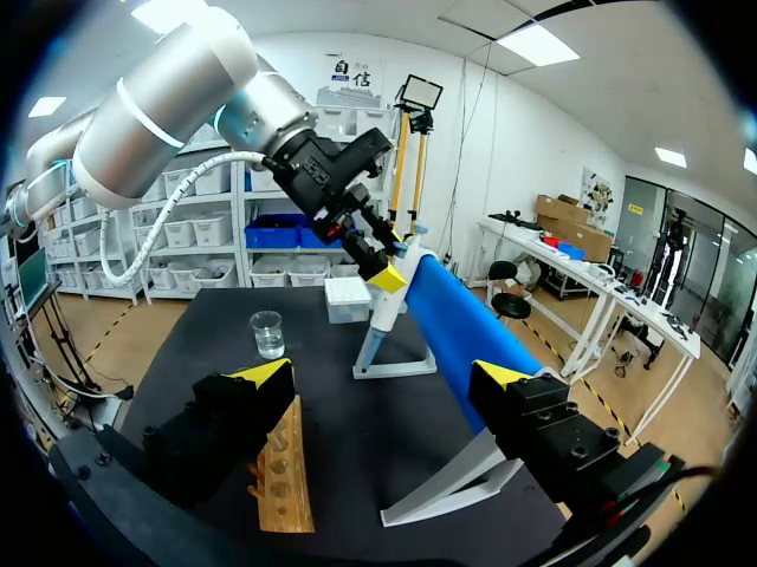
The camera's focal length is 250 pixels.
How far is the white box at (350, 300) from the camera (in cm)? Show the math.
True size ≈ 10.3 cm
Opposite edges: (327, 300), (369, 300)
Size in the image = 369 - 327 = 42 px
Depth = focal length × true size / size in the image = 250 × 10.3 / 42 = 61.3 cm
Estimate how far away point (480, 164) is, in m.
2.42
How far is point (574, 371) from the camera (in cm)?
141.1
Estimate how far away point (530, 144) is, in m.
2.44
